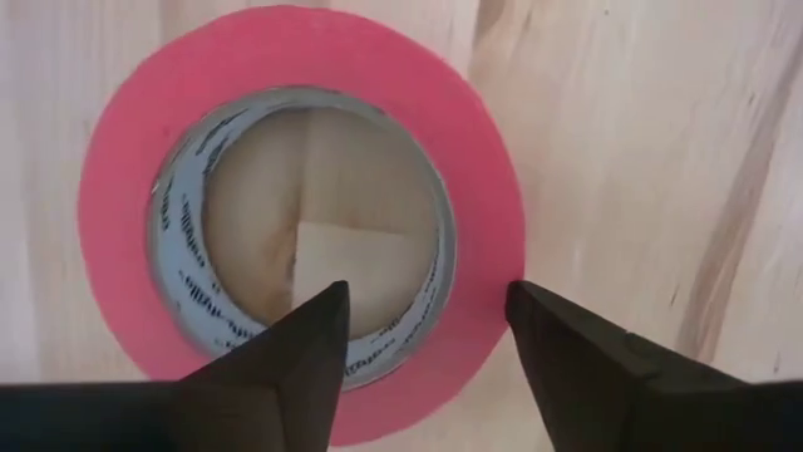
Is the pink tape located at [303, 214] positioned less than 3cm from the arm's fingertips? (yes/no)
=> No
